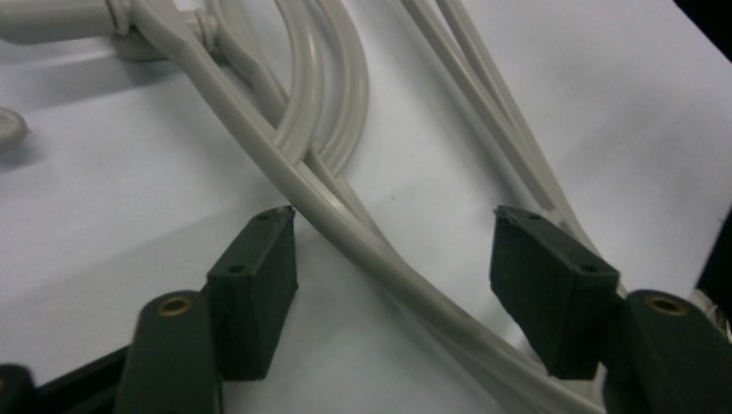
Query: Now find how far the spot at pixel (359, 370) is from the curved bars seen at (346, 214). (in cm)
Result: Approx. 5.3 centimetres.
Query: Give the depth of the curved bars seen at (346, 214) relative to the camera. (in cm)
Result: Approx. 9.2 centimetres.
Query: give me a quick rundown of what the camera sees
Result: Several grey, glossy, cable-like or plastic strands lie across a plain white surface, some of them crossing or curving. Two dark gripper fingers reach in from the bottom left and bottom right. There are also dark areas along the right edge.
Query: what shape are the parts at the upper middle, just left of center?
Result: They're long, thin strips that bend into arcs.
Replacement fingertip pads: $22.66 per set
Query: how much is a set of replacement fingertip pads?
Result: $22.66 per set
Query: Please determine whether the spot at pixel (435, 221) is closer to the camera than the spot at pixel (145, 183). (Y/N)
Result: N.
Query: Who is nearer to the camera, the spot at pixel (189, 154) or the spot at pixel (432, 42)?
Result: The spot at pixel (189, 154).
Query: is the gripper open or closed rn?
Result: It's open, with a clear gap between the two fingers.
